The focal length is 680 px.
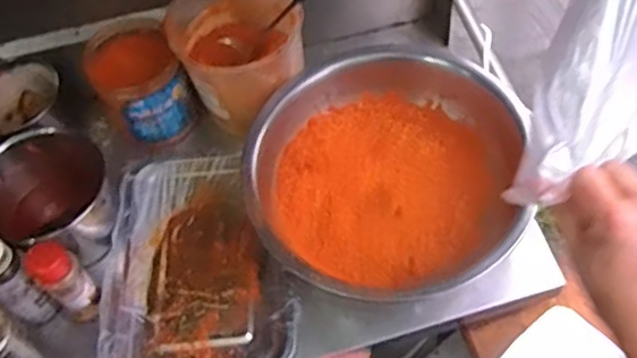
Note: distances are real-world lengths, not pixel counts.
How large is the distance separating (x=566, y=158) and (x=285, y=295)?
1.466 feet

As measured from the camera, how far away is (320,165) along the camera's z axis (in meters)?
0.895

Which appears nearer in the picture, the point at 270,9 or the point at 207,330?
the point at 207,330

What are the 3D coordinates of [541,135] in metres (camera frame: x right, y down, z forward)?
(0.150, -0.029, 0.447)

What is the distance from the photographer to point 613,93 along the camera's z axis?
45.3 cm

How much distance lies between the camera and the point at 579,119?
0.442 meters

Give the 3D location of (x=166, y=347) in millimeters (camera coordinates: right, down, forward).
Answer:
(-175, 195, 817)

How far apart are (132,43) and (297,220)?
34.4 cm

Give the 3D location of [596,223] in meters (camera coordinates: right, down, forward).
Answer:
(0.170, 0.027, 0.405)

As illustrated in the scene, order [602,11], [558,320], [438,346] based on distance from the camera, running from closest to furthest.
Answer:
1. [602,11]
2. [558,320]
3. [438,346]

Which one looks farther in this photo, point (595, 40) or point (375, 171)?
point (375, 171)

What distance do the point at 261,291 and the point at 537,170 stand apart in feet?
1.526

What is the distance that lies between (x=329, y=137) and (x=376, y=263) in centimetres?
18.4

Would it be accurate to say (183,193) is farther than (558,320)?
Yes

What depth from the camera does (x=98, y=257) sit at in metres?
0.872

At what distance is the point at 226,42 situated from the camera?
933 millimetres

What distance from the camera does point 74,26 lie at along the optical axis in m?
0.921

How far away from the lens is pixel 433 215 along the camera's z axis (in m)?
0.856

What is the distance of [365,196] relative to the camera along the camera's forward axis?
87.8 centimetres

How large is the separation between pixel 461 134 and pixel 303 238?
251 mm

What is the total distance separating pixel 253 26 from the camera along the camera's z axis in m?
0.946

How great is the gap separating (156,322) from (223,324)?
0.081 m

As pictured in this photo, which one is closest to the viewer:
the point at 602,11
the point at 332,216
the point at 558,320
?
the point at 602,11
